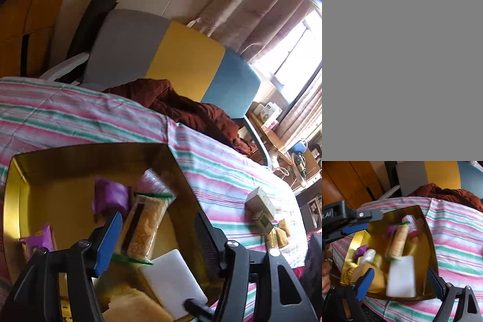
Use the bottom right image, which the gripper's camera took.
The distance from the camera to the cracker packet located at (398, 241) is 19 centimetres.
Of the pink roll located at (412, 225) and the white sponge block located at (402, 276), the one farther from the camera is the pink roll.
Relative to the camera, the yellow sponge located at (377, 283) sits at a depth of 13 centimetres.
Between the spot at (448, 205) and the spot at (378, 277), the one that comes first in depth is the spot at (378, 277).
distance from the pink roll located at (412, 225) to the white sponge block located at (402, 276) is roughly 14 centimetres
